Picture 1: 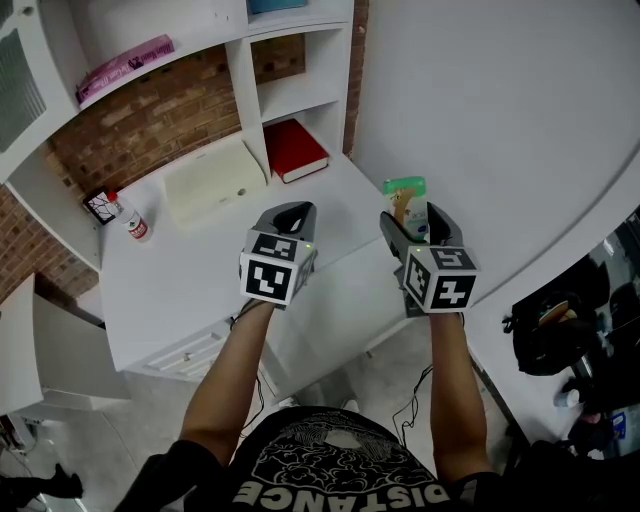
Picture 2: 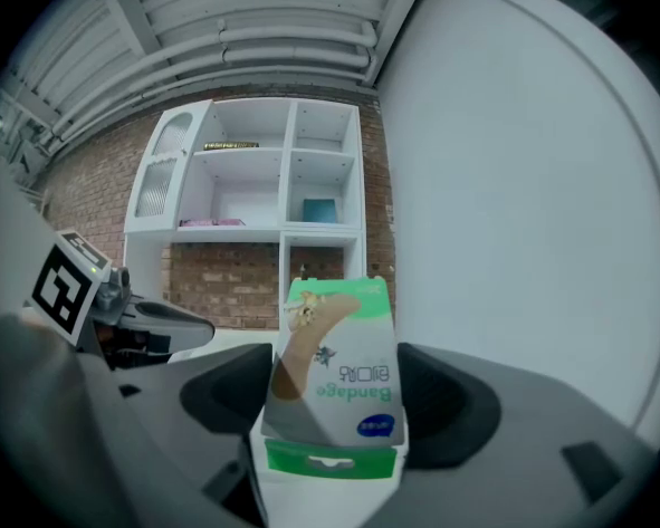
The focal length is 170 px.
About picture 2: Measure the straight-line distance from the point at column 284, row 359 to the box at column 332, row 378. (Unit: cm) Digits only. 2.7
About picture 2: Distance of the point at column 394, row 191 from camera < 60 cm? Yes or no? No
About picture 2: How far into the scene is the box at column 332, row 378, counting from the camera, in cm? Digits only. 7.5
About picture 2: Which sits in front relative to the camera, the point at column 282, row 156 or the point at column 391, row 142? point at column 282, row 156
